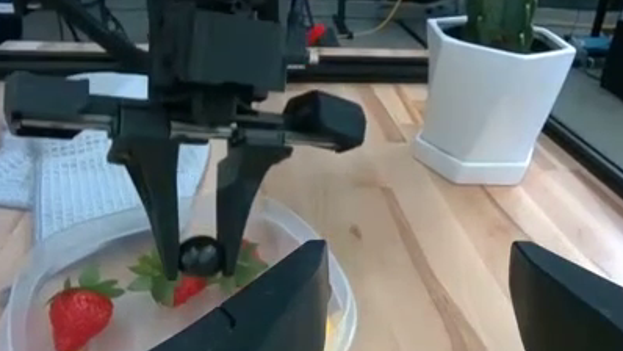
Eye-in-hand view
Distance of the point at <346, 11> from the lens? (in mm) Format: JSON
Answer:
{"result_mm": 3757}
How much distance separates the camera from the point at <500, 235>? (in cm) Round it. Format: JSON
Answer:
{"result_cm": 40}
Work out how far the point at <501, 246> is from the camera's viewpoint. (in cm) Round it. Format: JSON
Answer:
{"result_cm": 39}
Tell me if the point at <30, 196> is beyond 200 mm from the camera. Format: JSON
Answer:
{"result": true}
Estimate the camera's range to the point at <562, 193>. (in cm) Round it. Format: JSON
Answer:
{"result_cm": 45}
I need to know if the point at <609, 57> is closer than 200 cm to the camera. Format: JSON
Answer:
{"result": false}
